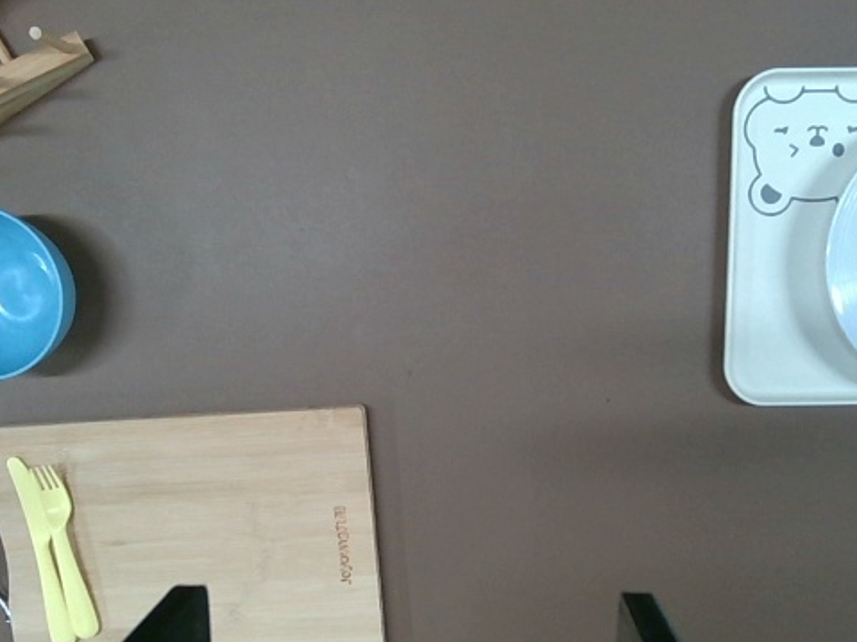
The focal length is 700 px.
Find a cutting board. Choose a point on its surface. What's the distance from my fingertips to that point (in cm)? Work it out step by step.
Where the fingertips would meet: at (414, 631), depth ≈ 16.4 cm
Cutting board: at (247, 505), depth ≈ 58.7 cm
Forward = object depth - fingertip depth = 58.7 - 16.4 = 42.3 cm
Right of the fingertips ≈ -16.8 cm
Down from the fingertips ≈ 5.3 cm
Straight-line distance = √(forward² + right² + down²) = √(42.3² + (-16.8)² + 5.3²) = 45.8 cm
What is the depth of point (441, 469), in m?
0.592
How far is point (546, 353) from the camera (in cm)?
57.8
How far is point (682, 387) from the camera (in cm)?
57.8
